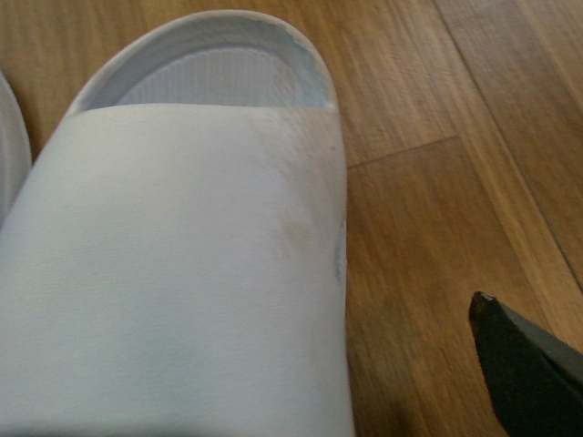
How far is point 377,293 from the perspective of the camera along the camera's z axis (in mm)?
121

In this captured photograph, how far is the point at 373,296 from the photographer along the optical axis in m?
0.120

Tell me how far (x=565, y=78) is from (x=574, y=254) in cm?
7.4

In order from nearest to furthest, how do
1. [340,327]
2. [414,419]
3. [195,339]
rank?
1. [195,339]
2. [340,327]
3. [414,419]

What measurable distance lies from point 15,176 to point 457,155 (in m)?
0.152

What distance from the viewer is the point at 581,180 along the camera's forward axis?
135 mm

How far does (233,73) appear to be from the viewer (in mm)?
126

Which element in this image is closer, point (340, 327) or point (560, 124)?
point (340, 327)

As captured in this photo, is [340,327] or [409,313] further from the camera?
[409,313]

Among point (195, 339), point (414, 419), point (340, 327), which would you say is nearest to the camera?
point (195, 339)

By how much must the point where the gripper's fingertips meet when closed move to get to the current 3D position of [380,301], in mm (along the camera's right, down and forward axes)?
(21, 5, 18)

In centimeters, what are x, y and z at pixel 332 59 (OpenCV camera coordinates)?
(1.6, -6.6, 14.5)

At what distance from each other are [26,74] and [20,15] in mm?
30

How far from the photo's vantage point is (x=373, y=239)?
126 millimetres

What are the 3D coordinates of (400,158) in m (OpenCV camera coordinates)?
(0.041, -0.024, 0.135)

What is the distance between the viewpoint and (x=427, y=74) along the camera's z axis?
146 millimetres

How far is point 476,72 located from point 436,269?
0.277 feet

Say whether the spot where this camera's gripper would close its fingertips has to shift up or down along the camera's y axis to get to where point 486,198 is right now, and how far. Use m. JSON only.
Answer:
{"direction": "up", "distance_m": 0.030}

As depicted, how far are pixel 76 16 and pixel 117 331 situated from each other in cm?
14.9

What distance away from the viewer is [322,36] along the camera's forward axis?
0.486 feet

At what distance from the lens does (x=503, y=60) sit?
0.149m

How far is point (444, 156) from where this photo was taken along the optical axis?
136mm

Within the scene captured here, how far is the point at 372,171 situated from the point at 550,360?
0.079 m

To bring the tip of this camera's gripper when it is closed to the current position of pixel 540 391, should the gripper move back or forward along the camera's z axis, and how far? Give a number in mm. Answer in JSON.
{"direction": "back", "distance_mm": 28}

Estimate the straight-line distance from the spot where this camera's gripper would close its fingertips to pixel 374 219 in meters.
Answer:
0.040

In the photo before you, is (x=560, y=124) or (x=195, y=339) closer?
(x=195, y=339)

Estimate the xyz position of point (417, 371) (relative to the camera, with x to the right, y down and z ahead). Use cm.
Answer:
(4.0, 4.7, 11.4)
